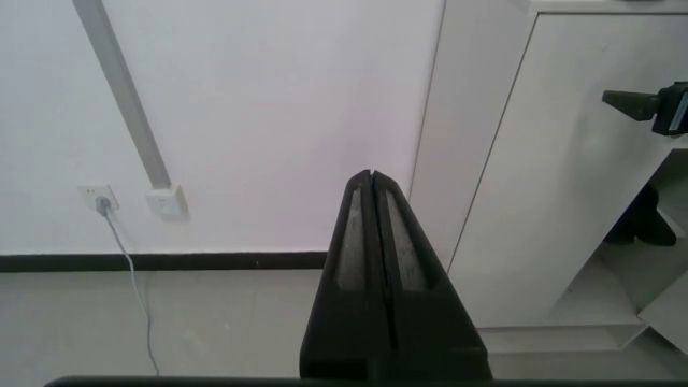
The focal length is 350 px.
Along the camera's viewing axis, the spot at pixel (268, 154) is 64.4 centimeters out.
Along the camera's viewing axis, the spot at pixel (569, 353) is 77.9 centimeters out.
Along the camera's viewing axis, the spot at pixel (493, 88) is 36.1 centimeters out.
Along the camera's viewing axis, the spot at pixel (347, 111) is 60.3 centimeters out.
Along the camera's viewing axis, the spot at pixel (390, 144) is 64.8 centimeters out.
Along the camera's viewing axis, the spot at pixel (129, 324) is 73.9 centimeters out.
